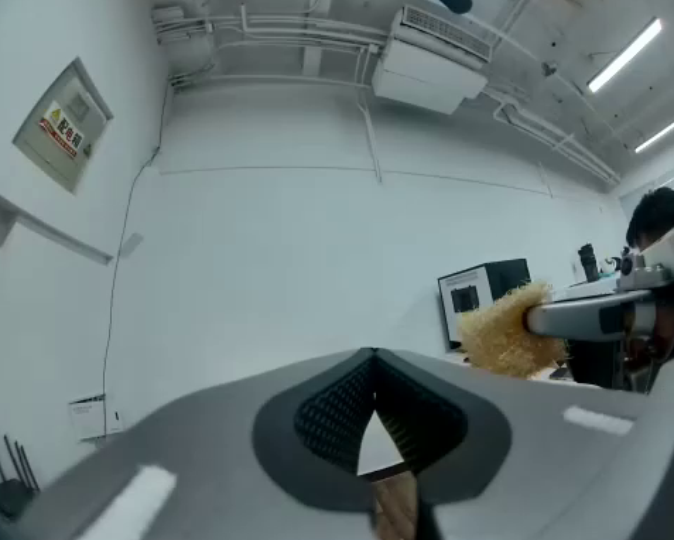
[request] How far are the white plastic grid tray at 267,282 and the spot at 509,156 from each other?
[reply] white plastic grid tray not visible
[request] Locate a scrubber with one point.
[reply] 502,332
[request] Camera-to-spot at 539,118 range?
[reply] 1.27 m
